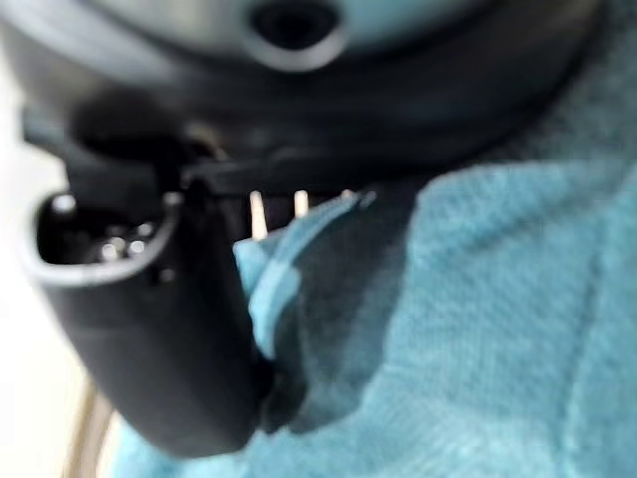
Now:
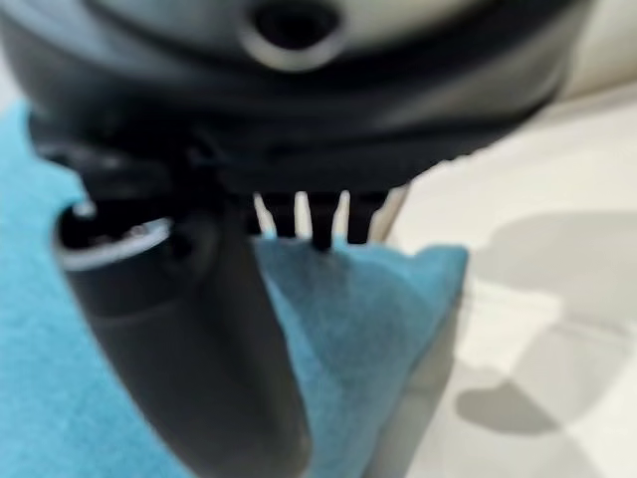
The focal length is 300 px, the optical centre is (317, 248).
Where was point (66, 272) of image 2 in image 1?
on the gripper
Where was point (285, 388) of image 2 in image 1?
on the gripper
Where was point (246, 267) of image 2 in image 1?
on the gripper
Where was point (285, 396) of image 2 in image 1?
on the gripper
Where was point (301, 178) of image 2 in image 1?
on the gripper
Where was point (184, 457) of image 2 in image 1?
on the gripper
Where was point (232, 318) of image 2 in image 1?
on the gripper
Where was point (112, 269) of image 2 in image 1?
on the gripper
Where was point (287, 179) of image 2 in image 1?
on the gripper
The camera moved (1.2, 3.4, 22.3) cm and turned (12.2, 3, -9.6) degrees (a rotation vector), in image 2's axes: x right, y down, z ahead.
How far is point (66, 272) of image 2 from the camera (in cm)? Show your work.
Match in image 1: it moves with the camera, so can't triangulate
Depth ≈ 5.5 cm
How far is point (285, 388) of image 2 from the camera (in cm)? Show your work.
Match in image 1: it moves with the camera, so can't triangulate
Depth ≈ 7.8 cm
